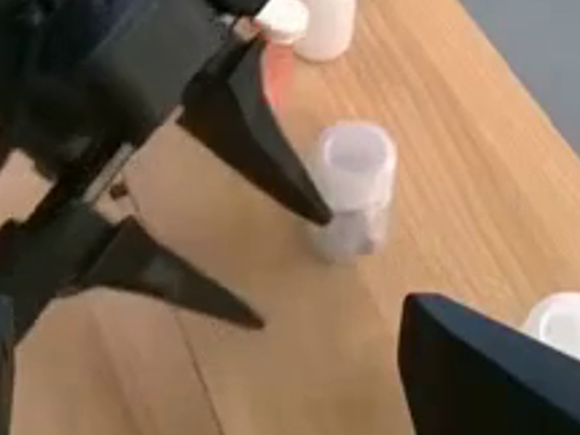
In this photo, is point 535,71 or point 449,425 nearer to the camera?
point 449,425

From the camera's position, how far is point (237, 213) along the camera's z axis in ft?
1.321

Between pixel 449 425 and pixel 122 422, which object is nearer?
pixel 449 425

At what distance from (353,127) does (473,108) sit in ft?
0.306

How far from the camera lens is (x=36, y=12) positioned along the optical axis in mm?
279

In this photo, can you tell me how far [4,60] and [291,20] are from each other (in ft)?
0.473

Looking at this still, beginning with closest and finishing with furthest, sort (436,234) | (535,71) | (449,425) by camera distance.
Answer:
(449,425), (436,234), (535,71)

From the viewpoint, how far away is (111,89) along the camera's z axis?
271mm

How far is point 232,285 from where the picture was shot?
38.2cm

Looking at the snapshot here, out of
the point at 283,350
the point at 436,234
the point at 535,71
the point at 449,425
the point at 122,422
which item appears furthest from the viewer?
the point at 535,71

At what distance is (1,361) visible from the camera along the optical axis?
0.091m

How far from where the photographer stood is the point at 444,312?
104 millimetres

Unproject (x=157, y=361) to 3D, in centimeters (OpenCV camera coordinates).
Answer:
(-8.1, 8.6, 51.8)

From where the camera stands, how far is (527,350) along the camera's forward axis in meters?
0.093

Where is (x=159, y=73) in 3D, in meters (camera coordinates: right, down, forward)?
(-0.043, -0.047, 0.279)

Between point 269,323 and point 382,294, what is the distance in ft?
0.164

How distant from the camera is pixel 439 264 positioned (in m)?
0.393

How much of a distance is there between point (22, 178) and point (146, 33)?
0.336 meters

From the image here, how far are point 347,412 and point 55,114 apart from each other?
16.7 centimetres

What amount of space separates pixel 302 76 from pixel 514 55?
4.685 ft

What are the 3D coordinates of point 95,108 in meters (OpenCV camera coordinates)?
(-0.064, -0.036, 0.279)

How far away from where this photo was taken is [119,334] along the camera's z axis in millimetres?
526

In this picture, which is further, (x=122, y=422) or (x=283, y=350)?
(x=122, y=422)
